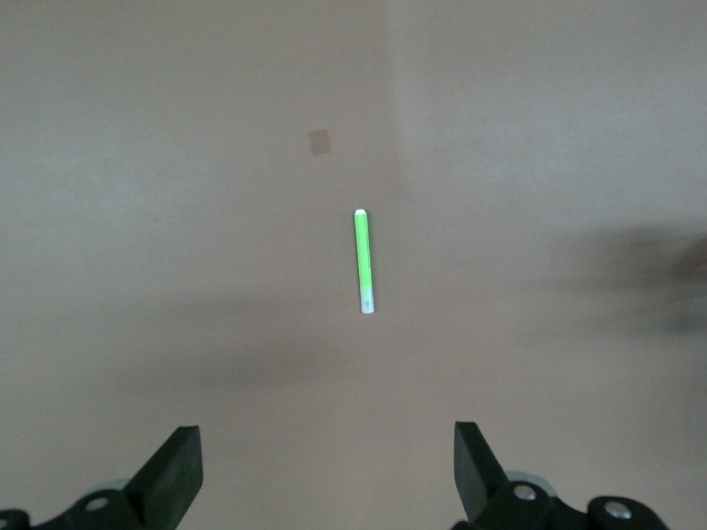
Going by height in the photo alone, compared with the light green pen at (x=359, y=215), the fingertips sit lower.
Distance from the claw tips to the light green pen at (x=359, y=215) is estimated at 39 cm.
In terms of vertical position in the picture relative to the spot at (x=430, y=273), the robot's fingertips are further down.
